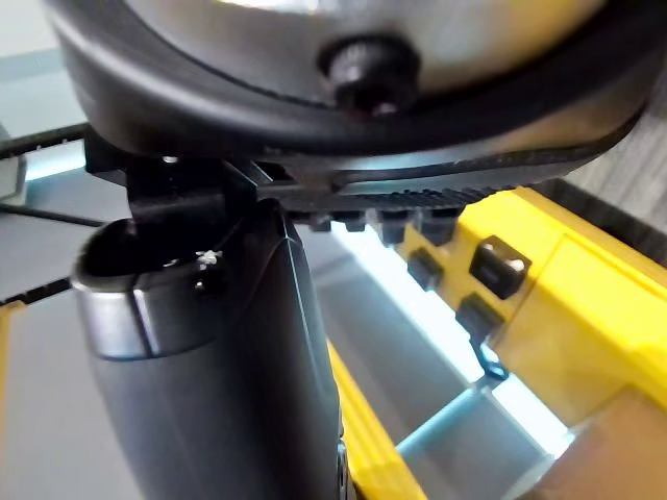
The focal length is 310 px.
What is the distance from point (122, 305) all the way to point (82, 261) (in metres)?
0.015

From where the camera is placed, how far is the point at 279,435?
6.7cm

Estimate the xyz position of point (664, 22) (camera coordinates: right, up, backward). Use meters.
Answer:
(0.050, 0.036, -0.046)

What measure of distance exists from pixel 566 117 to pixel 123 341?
8.2cm

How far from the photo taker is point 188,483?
6.2 centimetres

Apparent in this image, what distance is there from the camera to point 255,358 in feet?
0.199

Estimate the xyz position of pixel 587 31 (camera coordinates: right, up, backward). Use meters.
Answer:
(0.035, 0.032, -0.044)

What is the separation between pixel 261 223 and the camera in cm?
6.5

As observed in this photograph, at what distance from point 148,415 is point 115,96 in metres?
0.054

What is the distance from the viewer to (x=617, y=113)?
5.4cm

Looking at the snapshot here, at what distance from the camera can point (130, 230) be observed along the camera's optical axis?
63 mm

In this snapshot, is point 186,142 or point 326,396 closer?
point 186,142

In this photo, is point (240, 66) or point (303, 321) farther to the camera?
point (303, 321)

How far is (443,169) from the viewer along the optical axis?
0.062m

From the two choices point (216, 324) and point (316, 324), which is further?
point (316, 324)

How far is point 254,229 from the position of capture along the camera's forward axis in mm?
62

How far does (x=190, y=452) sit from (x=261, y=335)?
25 millimetres

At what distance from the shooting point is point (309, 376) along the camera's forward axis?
0.076 m

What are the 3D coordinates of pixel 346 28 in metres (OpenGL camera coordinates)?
(0.001, 0.030, -0.042)

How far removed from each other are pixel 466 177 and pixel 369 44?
35mm
